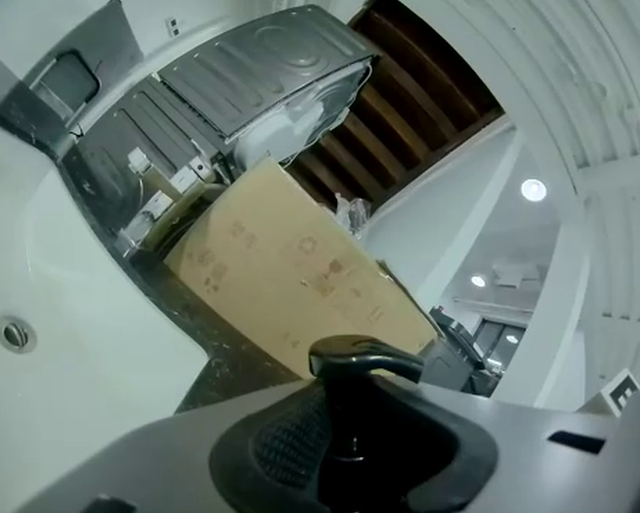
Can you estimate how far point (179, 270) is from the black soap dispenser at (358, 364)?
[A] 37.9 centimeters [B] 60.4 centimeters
[A]
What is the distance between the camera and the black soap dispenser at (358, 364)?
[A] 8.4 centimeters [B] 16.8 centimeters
[A]
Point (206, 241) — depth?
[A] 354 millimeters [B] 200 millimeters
[A]
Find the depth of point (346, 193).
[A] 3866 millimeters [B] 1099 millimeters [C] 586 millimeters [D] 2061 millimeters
[D]
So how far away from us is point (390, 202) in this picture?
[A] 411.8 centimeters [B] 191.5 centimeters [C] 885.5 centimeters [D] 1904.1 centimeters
[B]
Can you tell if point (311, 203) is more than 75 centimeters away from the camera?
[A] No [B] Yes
[A]
